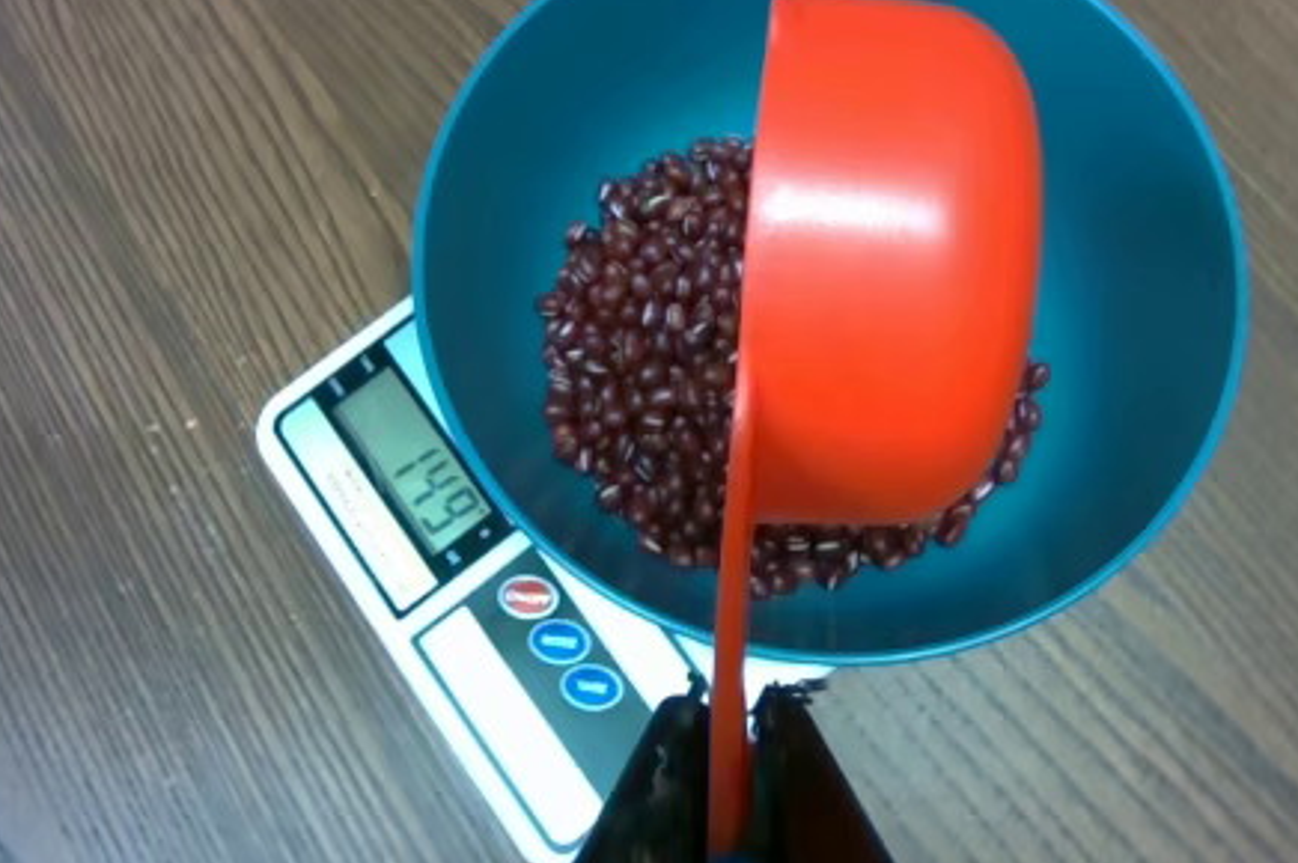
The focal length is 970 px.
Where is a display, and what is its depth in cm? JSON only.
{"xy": [385, 418], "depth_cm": 26.7}
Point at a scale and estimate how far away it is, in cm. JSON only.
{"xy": [537, 668], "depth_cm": 25.0}
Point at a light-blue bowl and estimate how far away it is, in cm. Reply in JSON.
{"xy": [617, 75], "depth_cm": 23.6}
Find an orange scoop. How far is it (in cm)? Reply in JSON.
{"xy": [894, 224], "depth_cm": 10.1}
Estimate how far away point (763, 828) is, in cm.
7.5
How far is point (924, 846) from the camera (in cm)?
25.8
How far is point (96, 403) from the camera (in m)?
0.28
